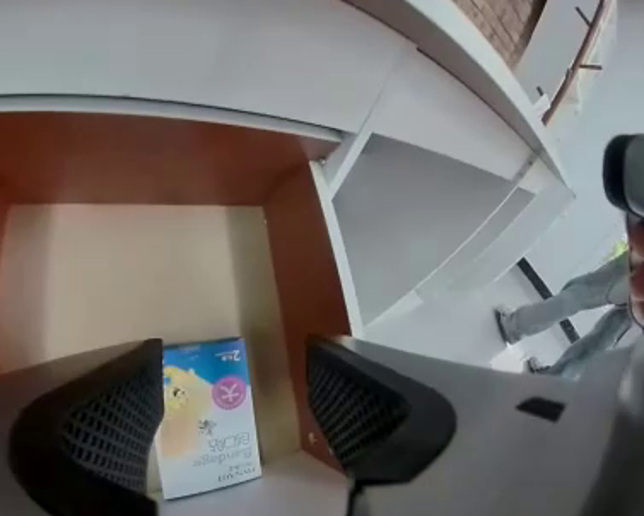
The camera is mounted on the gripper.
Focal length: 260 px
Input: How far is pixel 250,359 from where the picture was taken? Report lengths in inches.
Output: 9
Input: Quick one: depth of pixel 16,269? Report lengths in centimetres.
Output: 12
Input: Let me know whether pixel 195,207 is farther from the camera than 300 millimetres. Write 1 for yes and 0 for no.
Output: 0
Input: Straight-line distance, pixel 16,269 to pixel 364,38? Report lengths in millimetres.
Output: 311
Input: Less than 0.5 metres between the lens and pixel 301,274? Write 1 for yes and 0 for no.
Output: 1
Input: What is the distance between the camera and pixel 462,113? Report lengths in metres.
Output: 0.22
